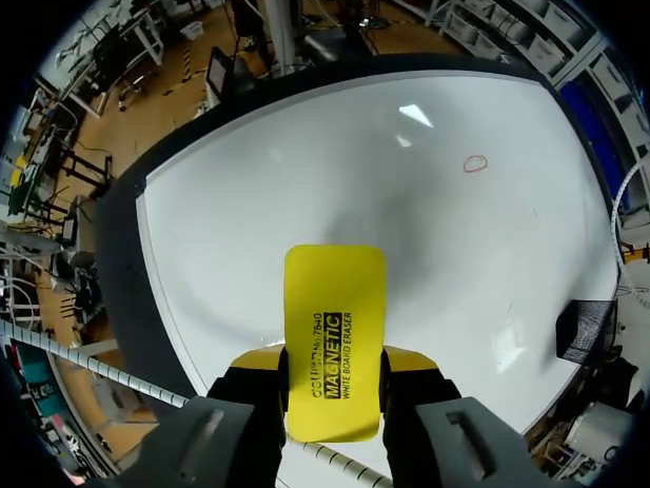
Find the distance between the spot at (x=419, y=236) and the camera. Measure in centimeters. 18.6
The spot at (x=247, y=186) is how far from the camera, in centimeters? 19.7
At what distance from the camera does the spot at (x=310, y=186) appear, in centimeters? 19.5
Kindly provide the distance between the spot at (x=247, y=186) and the spot at (x=374, y=186). Measure in centimeters. 11.9
Kindly provide the distance between the spot at (x=419, y=236) and the spot at (x=310, y=186). Measure in centimeters. 10.8
Tell me the distance from the camera to the spot at (x=374, y=186). Measure in centimeters. 19.4
What distance is there between the spot at (x=307, y=175) and the spot at (x=497, y=152), in centimeters? 23.9
Tell me the distance from the camera to the spot at (x=307, y=175). Measure in centimeters. 19.7
